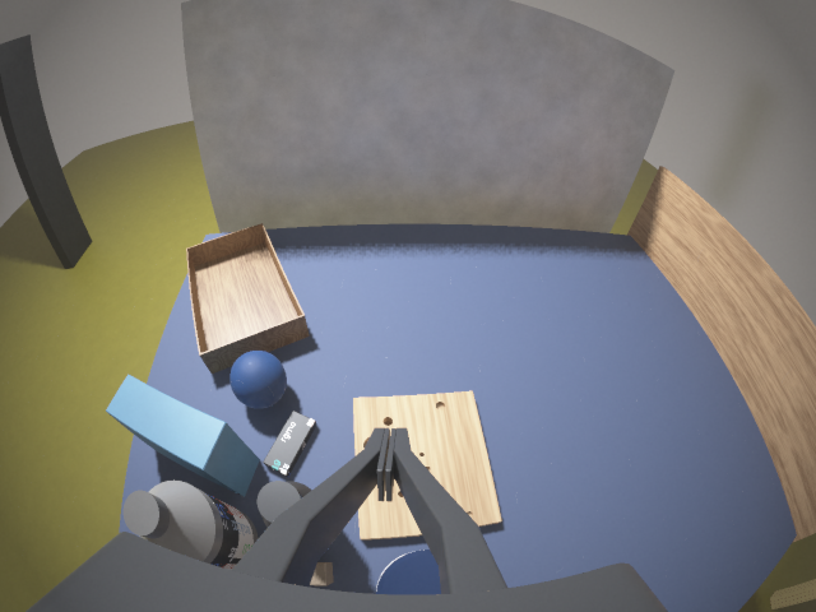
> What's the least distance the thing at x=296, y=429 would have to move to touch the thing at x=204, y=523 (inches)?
2.2
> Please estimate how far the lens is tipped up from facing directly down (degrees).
43
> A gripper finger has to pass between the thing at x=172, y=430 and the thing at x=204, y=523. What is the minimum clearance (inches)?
0.6
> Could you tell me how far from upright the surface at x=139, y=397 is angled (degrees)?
90
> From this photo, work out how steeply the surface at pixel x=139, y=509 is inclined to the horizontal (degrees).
0
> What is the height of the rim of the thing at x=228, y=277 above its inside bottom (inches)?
1.5
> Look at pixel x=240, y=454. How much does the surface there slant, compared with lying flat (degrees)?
90
